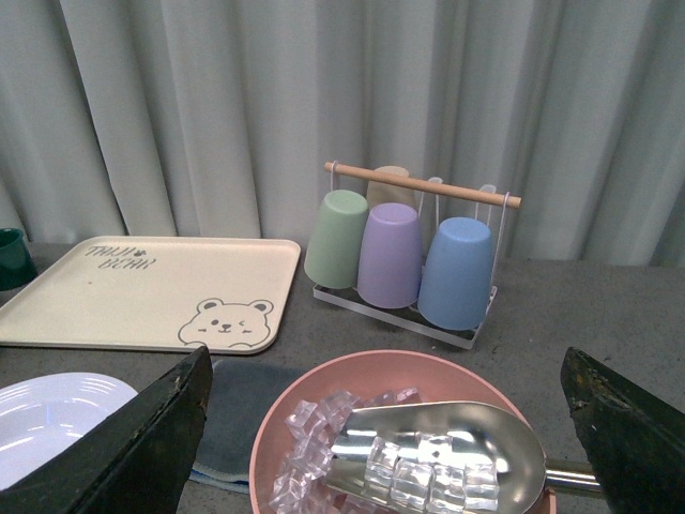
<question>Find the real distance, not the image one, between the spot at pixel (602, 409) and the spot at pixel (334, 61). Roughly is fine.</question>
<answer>about 57cm</answer>
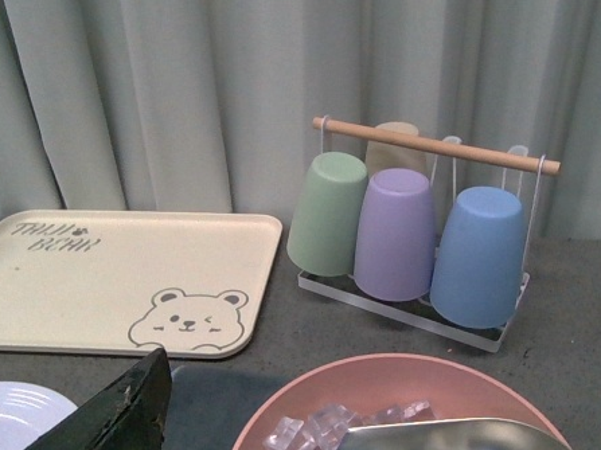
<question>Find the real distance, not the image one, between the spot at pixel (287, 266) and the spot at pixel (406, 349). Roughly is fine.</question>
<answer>about 19cm</answer>
